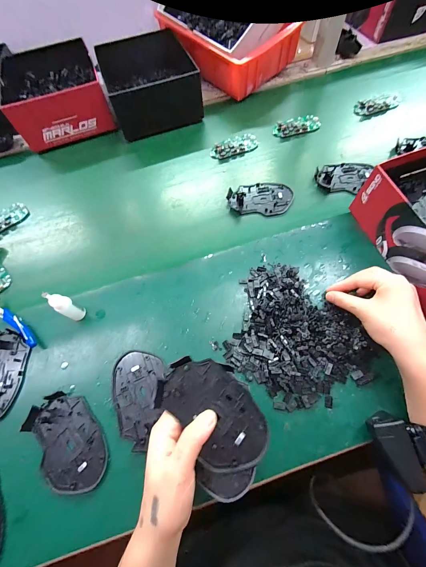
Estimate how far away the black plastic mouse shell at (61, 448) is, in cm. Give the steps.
Endpoints: (44, 397), (93, 490)
Real span ≈ 12.6 cm
Apparent span = sqrt((93 - 44)^2 + (490 - 397)^2) = 105 px
Focal length ≈ 250 px
Depth = focal length * real span / apparent span = 250 * 12.6 / 105 = 30.0 cm
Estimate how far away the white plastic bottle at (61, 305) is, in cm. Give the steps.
Endpoints: (41, 294), (85, 316)
Real span ≈ 6.6 cm
Apparent span = sqrt((85 - 41)^2 + (316 - 294)^2) = 49 px
Depth = focal length * real span / apparent span = 250 * 6.6 / 49 = 33.7 cm
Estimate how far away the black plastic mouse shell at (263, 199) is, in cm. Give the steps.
Endpoints: (225, 198), (293, 198)
Real span ≈ 12.2 cm
Apparent span = 293 - 225 = 68 px
Depth = focal length * real span / apparent span = 250 * 12.2 / 68 = 44.9 cm
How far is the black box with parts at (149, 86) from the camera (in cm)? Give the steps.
Endpoints: (137, 35), (164, 132)
Real span ≈ 22.8 cm
Apparent span = sqrt((164 - 137)^2 + (132 - 35)^2) = 101 px
Depth = focal length * real span / apparent span = 250 * 22.8 / 101 = 56.4 cm
